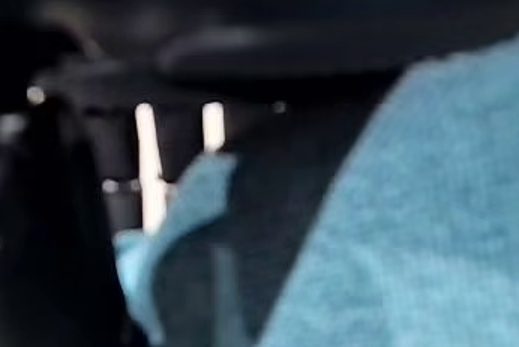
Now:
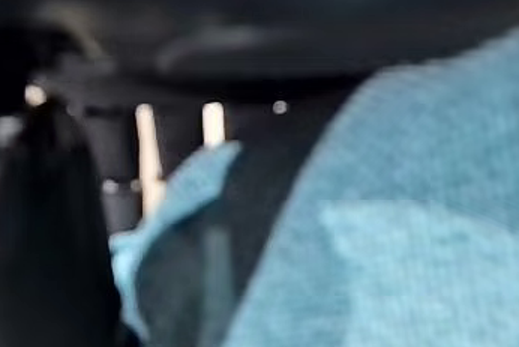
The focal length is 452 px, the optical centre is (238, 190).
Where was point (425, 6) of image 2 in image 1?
on the gripper
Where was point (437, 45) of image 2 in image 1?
on the gripper
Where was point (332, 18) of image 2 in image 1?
on the gripper
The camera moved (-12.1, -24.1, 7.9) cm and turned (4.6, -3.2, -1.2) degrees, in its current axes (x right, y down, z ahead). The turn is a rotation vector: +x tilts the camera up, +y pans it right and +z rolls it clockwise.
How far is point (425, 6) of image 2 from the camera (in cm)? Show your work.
Same point in image 1: it moves with the camera, so can't triangulate
Estimated depth ≈ 5.4 cm
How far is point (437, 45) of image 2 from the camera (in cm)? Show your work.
Same point in image 1: it moves with the camera, so can't triangulate
Estimated depth ≈ 6.1 cm
